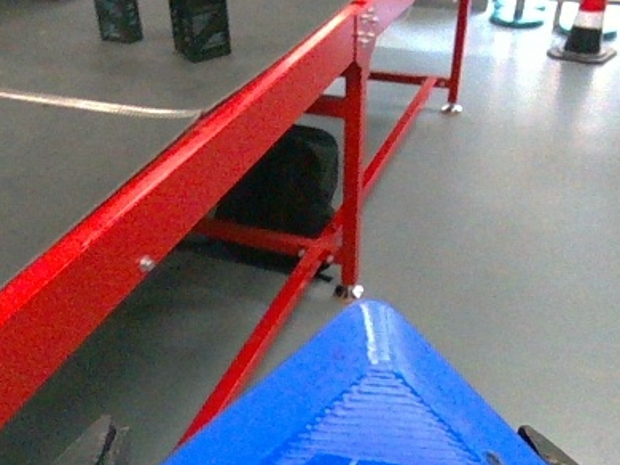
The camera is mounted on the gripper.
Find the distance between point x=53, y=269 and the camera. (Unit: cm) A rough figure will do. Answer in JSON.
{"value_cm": 60}
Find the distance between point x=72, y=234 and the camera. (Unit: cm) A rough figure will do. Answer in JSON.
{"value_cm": 65}
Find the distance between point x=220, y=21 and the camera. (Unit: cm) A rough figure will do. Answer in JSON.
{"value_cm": 107}
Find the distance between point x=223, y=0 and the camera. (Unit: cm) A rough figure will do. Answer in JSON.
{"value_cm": 107}
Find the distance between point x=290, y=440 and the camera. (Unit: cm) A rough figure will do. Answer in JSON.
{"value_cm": 6}
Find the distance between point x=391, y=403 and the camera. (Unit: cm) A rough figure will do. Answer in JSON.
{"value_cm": 7}
